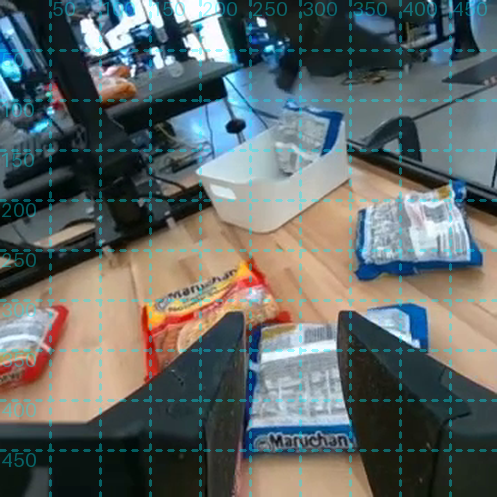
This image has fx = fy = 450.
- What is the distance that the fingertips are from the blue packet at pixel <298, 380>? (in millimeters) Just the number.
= 227
